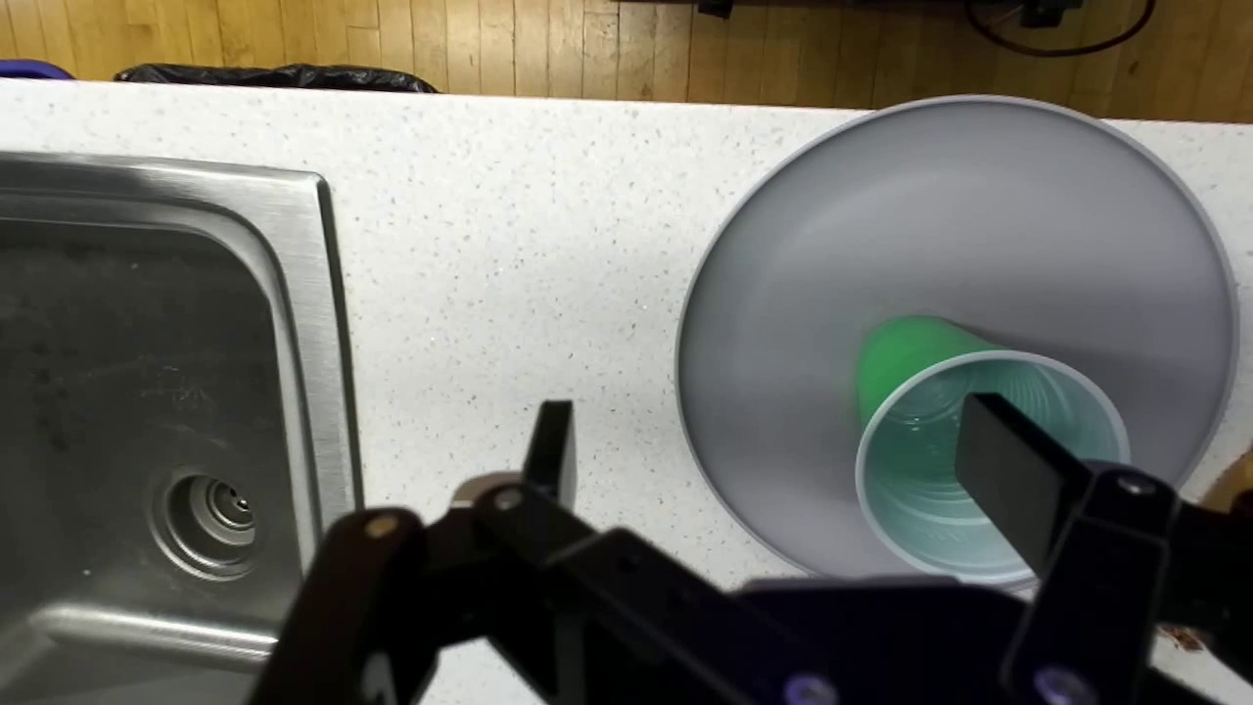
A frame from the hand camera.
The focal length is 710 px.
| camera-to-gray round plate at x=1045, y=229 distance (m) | 0.343 |
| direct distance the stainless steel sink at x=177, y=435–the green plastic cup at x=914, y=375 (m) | 0.616 |
